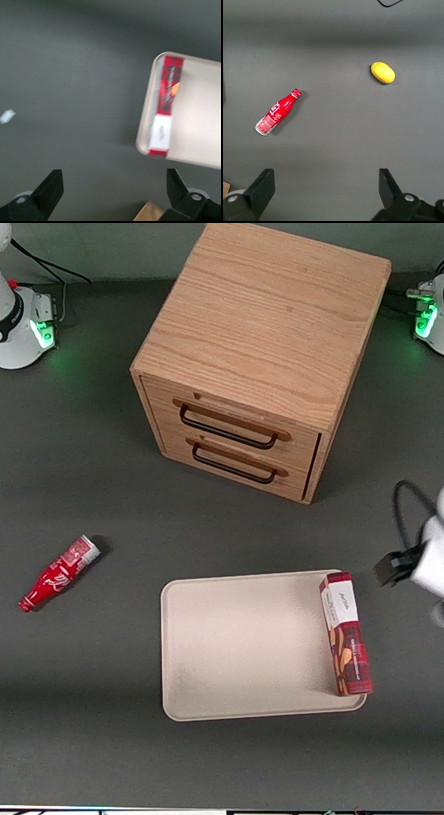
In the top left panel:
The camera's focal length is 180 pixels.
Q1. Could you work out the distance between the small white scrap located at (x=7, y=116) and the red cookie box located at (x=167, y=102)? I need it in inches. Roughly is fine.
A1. 16 in

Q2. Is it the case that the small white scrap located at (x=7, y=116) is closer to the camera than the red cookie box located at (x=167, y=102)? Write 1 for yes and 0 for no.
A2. 0

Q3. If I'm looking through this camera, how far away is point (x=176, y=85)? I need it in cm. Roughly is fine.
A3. 35 cm

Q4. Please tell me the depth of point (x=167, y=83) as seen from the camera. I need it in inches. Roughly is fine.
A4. 14 in

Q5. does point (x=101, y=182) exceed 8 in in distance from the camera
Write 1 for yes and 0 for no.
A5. 1

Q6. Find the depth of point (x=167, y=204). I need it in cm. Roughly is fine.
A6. 49 cm

